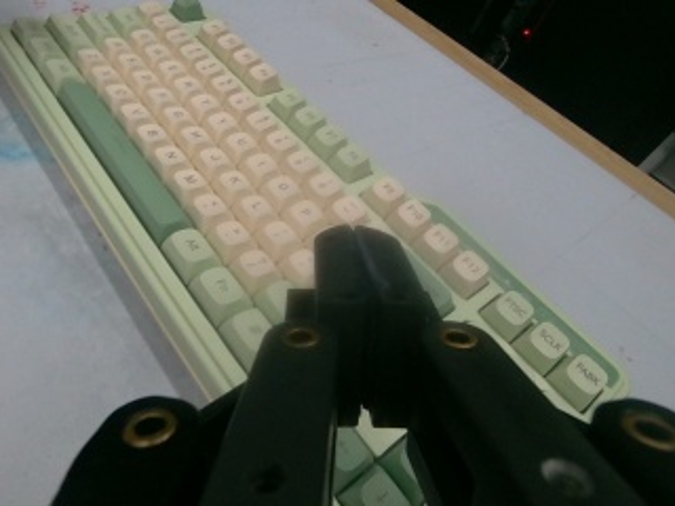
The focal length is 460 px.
I wonder if pixel (167, 95) is further away from the camera than pixel (663, 41).

No.

I wonder if pixel (397, 483) is further away from the camera than pixel (463, 199).

No.

I wonder if pixel (184, 72) is further away from the camera than pixel (583, 123).

No.

I'd like the distance from the camera to pixel (157, 410).

0.061 metres.

